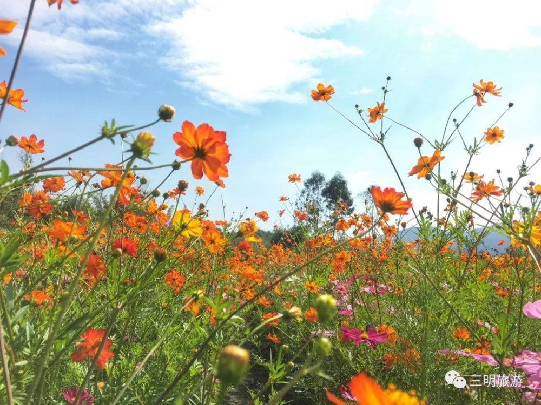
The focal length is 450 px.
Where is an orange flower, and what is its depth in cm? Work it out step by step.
Position in the image: (203, 150)
Edge pixels: (182, 122), (226, 176)
Size in pixels = sqrt((226 - 182)^2 + (176 - 122)^2) = 70 px
Real size: about 5.6 cm
Distance = focal length * real size / size in pixels = 450 * 5.6 / 70 = 36.0 cm
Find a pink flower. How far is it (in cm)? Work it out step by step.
Position in the image: (473, 355)
Edge pixels: (438, 350), (504, 363)
Size in pixels = sqrt((504 - 438)^2 + (363 - 350)^2) = 67 px
Real size: about 6.5 cm
Distance = focal length * real size / size in pixels = 450 * 6.5 / 67 = 43.7 cm
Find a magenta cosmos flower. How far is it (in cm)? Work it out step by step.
Position in the image: (364, 336)
Edge pixels: (342, 333), (388, 339)
Size in pixels = sqrt((388 - 342)^2 + (339 - 333)^2) = 46 px
Real size: about 6.1 cm
Distance = focal length * real size / size in pixels = 450 * 6.1 / 46 = 59.7 cm
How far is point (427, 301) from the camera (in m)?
0.544
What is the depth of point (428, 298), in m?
0.551
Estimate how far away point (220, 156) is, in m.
0.365
